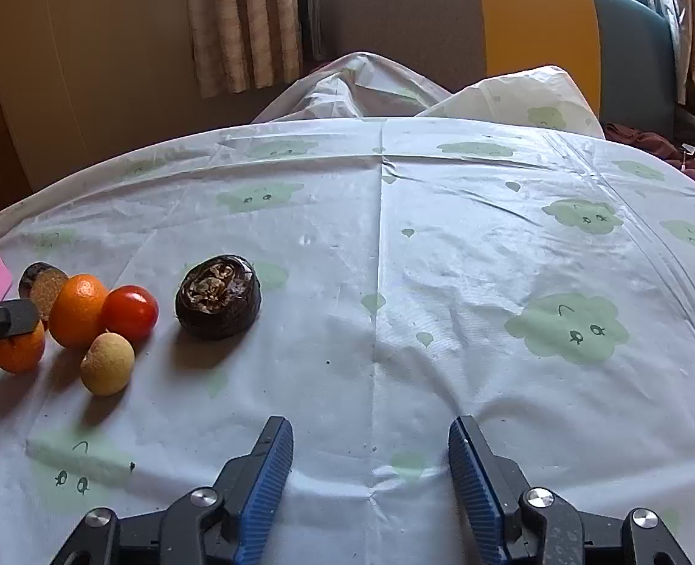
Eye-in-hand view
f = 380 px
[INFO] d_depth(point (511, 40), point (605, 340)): 0.643 m.
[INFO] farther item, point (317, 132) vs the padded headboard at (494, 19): The padded headboard at (494, 19).
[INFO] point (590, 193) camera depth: 0.246 m.
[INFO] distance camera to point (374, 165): 0.289 m.
